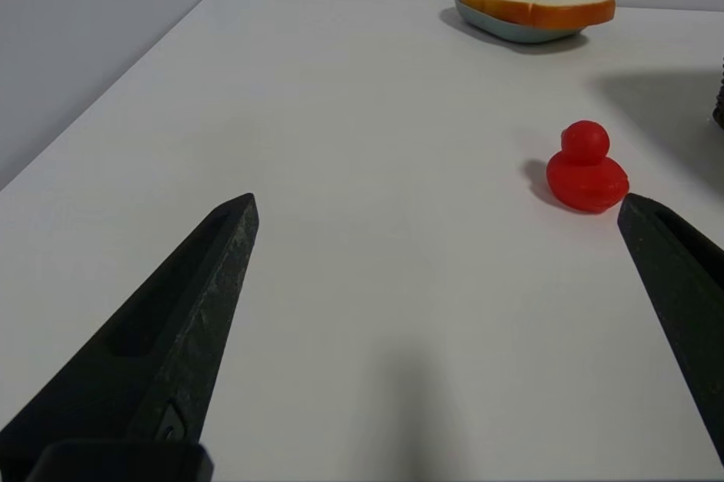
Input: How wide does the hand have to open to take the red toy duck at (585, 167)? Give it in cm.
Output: 4.0 cm
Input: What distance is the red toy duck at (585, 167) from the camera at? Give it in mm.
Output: 293 mm
